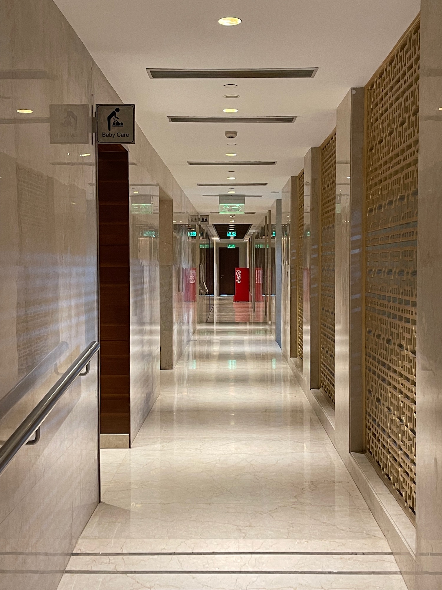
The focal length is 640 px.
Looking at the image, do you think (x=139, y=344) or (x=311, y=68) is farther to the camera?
(x=139, y=344)

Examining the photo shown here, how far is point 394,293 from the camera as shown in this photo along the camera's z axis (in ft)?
14.5

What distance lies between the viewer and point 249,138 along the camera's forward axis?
25.3ft

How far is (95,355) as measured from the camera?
470 centimetres

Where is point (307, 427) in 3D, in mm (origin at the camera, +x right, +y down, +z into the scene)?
(964, 1474, 7074)

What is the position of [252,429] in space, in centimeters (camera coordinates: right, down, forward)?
(34, 148, 702)

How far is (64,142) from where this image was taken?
380 centimetres

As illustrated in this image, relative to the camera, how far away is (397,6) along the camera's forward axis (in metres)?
3.71

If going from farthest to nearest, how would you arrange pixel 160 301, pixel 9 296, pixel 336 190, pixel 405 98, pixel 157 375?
pixel 160 301 → pixel 157 375 → pixel 336 190 → pixel 405 98 → pixel 9 296

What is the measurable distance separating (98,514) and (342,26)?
3724 mm

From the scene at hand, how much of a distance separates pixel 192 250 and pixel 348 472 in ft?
37.3

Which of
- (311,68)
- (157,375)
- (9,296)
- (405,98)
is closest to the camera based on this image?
(9,296)

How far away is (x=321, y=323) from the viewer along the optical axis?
8367 millimetres

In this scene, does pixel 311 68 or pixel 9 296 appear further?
pixel 311 68

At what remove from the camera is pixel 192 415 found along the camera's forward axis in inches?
302

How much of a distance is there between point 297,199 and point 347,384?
6.20 meters

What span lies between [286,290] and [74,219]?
859cm

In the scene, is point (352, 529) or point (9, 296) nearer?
point (9, 296)

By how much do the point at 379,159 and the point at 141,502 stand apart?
3197 millimetres

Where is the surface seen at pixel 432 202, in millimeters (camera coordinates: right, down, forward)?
(974, -427, 2934)

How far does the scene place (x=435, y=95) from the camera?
2.89 meters

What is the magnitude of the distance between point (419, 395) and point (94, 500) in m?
2.64

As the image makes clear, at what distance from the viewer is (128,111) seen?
459 cm
